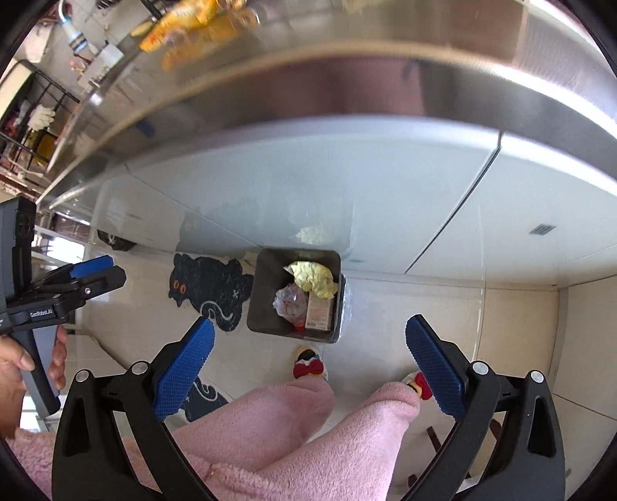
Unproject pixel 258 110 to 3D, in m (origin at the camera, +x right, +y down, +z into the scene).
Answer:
(-0.024, -0.071, 0.101)

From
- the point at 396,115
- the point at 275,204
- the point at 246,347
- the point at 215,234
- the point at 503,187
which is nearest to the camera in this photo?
the point at 396,115

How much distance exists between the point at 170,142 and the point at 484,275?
0.815 m

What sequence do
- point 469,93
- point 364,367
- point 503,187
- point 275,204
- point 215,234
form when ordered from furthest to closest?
point 364,367 → point 215,234 → point 275,204 → point 503,187 → point 469,93

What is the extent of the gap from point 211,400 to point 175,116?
3.877ft

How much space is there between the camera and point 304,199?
0.265 meters

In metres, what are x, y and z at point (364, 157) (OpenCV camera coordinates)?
(0.043, -0.072, 0.166)

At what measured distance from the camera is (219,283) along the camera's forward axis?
1.001m

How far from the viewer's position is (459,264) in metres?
0.491

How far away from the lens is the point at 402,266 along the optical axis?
2.036ft

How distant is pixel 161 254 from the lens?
1.175 metres

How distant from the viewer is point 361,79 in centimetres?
7.4

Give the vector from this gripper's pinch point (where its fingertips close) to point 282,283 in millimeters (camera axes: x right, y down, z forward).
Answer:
(-71, 46, 515)

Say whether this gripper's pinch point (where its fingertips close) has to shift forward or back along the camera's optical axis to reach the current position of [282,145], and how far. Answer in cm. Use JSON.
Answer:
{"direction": "forward", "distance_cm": 3.4}

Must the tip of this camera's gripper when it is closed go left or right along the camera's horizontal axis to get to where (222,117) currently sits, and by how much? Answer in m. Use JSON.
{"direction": "left", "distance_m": 0.047}

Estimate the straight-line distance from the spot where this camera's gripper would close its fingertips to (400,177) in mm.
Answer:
139

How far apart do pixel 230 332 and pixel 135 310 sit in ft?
2.563

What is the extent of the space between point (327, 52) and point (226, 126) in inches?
2.83

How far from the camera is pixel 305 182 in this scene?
22.5 centimetres

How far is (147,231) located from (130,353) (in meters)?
1.114

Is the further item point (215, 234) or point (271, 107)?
point (215, 234)

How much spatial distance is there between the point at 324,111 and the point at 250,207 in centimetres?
22.9

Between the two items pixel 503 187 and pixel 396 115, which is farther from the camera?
pixel 503 187

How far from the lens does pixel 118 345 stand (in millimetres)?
1189

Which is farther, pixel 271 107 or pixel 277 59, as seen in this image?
pixel 271 107

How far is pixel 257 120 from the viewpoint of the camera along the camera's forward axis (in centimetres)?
10.9

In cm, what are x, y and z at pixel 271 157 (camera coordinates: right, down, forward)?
(-3.0, -7.9, 18.3)
